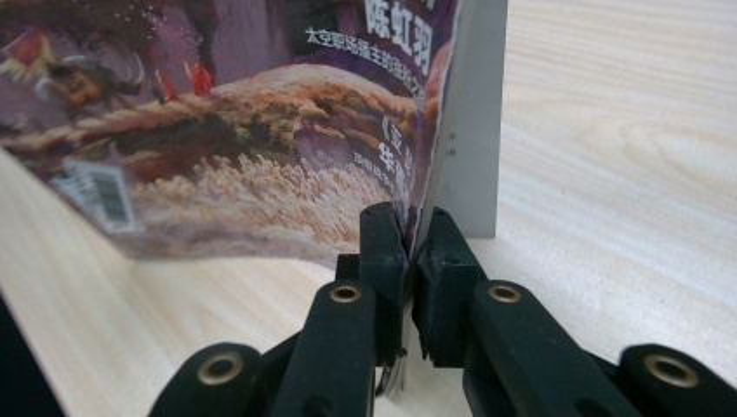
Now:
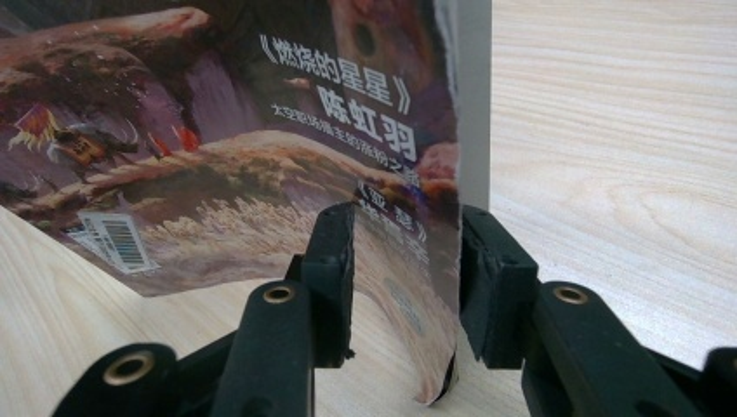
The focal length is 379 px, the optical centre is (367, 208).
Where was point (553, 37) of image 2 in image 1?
out of view
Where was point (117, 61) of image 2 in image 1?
out of view
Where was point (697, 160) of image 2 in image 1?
[712, 104]
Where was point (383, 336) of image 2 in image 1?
hidden
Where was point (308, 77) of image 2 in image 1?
out of view
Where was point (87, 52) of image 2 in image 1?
out of view
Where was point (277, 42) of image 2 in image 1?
out of view
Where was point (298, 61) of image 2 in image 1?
out of view
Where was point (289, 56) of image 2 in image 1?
out of view
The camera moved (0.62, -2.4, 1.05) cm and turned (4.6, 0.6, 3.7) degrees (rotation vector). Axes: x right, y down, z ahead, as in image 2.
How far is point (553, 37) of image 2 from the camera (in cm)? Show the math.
Match in image 1: out of view, so can't triangulate
Depth ≈ 26.5 cm
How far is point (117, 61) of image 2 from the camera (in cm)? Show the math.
Match in image 1: out of view, so can't triangulate
Depth ≈ 9.3 cm
